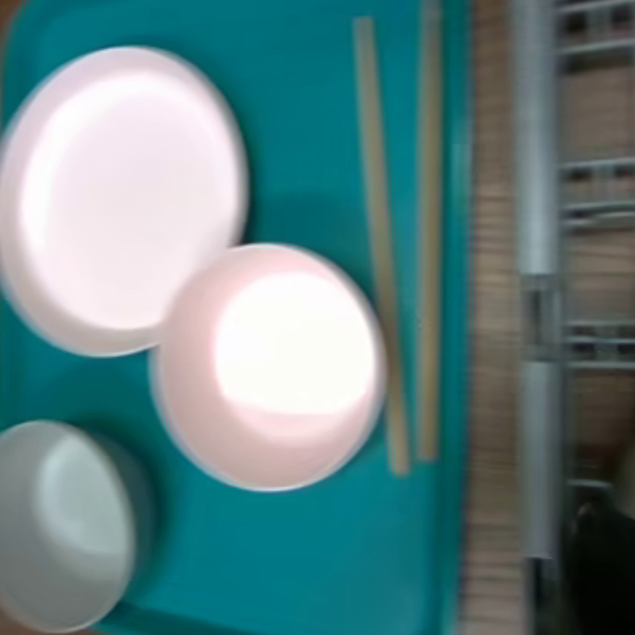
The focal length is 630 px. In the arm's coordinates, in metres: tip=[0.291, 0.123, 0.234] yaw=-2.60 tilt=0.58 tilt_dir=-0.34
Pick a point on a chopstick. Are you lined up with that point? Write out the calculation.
Chopstick: pixel (363, 26)
Where the gripper would land: (449, 381)
Gap right in the picture ≈ -0.046 m
Gap up in the picture ≈ 0.185 m
Picture right, in the arm's axes = (cos(yaw), sin(yaw)) = (cos(-2.60), sin(-2.60)) = (-0.857, -0.516)
Picture up, in the arm's axes = (-sin(yaw), cos(yaw)) = (0.516, -0.857)
Move = gap right × picture right + gap up × picture up = -0.046 × (-0.857, -0.516) + 0.185 × (0.516, -0.857) = (0.135, -0.135) m
New position = tip + move = (0.291, 0.123) + (0.135, -0.135) = (0.426, -0.012) m
Distance to move = √(0.135² + (-0.135)²) = 0.191 m
Lined up (within 0.02 m)? 0.191 ≥ 0.02, so no
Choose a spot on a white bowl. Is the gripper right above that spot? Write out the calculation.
White bowl: pixel (267, 355)
Where the gripper would land: (449, 381)
Gap right in the picture ≈ -0.097 m
Gap up in the picture ≈ 0.009 m
Picture right, in the arm's axes = (cos(yaw), sin(yaw)) = (cos(-2.60), sin(-2.60)) = (-0.857, -0.516)
Picture up, in the arm's axes = (-sin(yaw), cos(yaw)) = (0.516, -0.857)
Move = gap right × picture right + gap up × picture up = -0.097 × (-0.857, -0.516) + 0.009 × (0.516, -0.857) = (0.088, 0.042) m
New position = tip + move = (0.291, 0.123) + (0.088, 0.042) = (0.379, 0.165) m
Distance to move = √(0.088² + 0.042²) = 0.098 m
Lined up (within 0.02 m)? 0.098 ≥ 0.02, so no
